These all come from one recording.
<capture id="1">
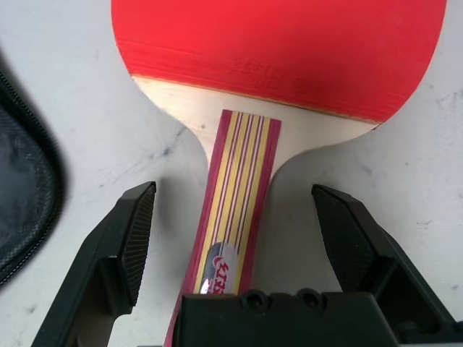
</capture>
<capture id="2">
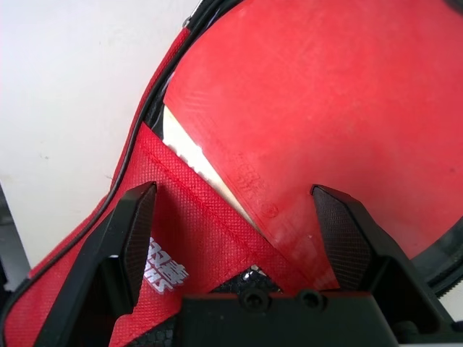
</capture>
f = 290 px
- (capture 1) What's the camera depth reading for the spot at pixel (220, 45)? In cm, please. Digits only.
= 13.1
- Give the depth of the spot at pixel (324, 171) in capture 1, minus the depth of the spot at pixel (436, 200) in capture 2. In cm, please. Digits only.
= 2.8
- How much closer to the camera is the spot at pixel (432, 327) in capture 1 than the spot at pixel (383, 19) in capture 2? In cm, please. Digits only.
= 5.4
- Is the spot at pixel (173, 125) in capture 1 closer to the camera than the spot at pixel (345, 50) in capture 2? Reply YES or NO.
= NO
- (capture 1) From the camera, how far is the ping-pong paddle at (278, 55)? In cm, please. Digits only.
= 13.1
